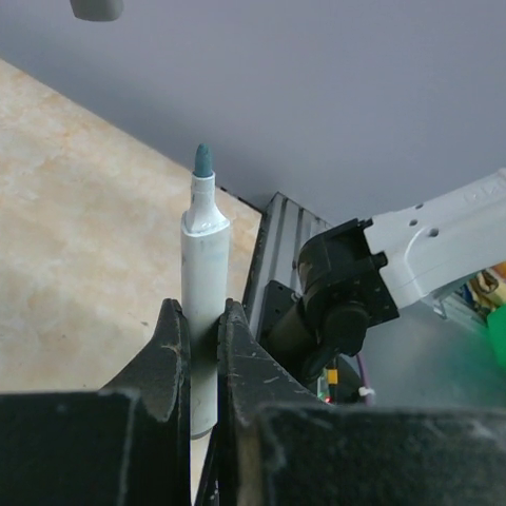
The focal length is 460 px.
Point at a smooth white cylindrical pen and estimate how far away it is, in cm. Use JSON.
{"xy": [203, 221], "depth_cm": 10.8}
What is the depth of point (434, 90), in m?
0.58
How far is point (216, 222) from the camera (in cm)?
11.0
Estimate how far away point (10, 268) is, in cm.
37.8
